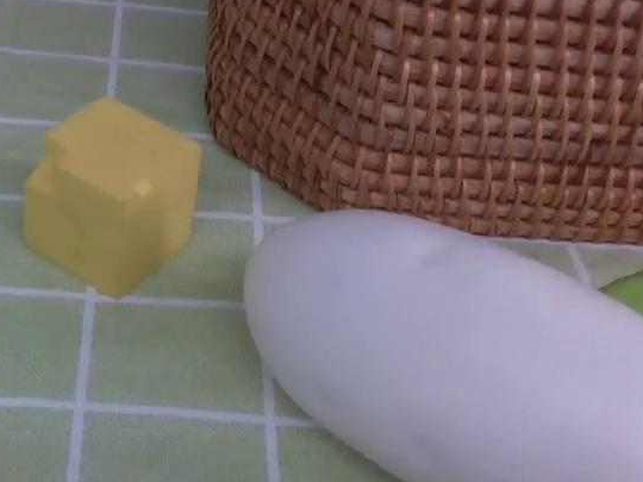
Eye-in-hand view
The camera is separated from the basket by 28 centimetres.
Edge to edge, the yellow cube spans 5 centimetres.
The distance between the lens and the radish is 21 centimetres.
From where the picture was taken, the yellow cube is about 27 centimetres away.
A straight line from the yellow cube at (108,208) to the basket at (591,60) would be 13 centimetres long.
